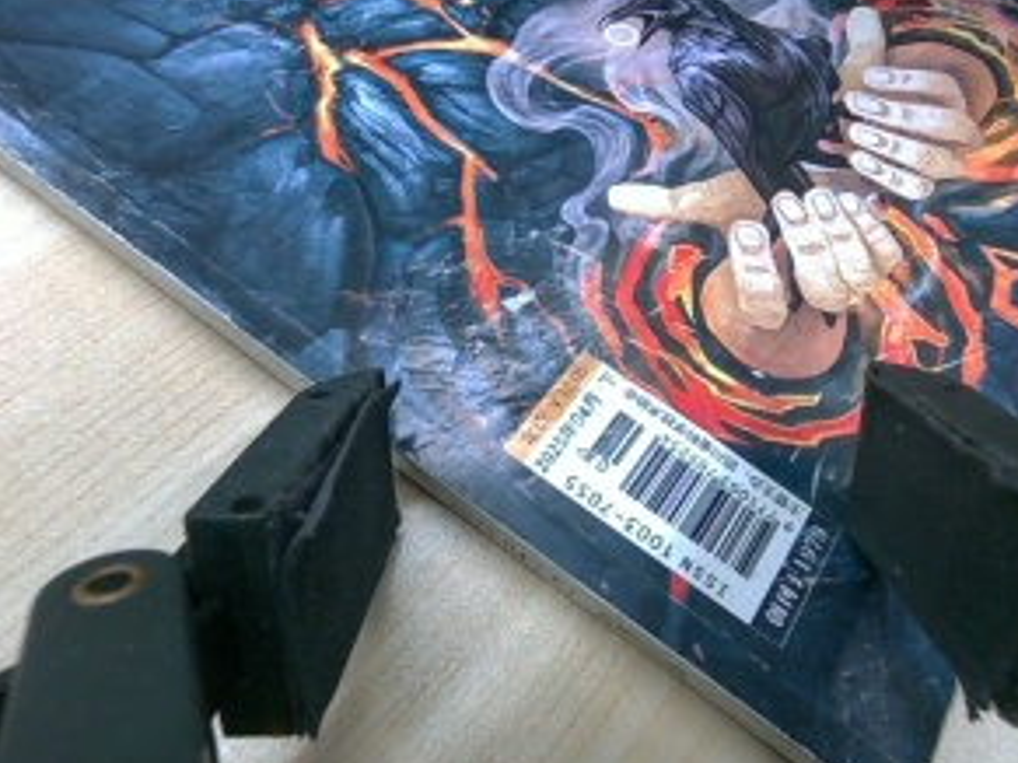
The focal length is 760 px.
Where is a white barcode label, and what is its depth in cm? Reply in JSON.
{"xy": [673, 484], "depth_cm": 9.6}
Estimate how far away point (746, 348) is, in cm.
10.9
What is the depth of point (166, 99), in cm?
12.0
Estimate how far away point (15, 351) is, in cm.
11.1
